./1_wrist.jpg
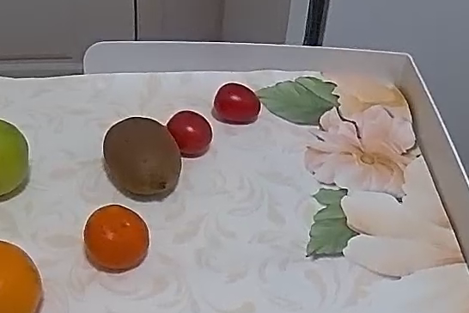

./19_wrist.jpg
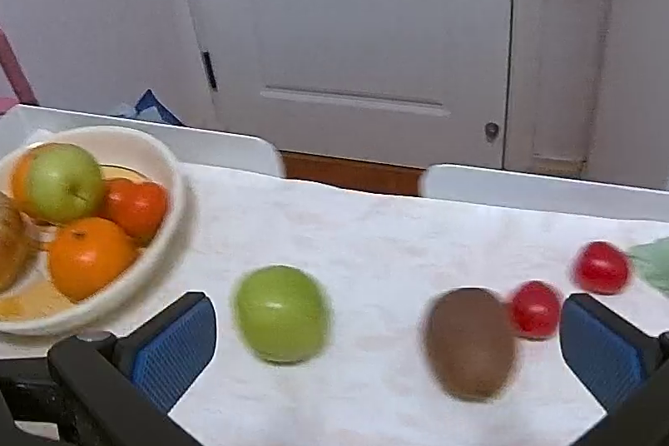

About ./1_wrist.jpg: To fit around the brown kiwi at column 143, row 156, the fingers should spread 53 millimeters.
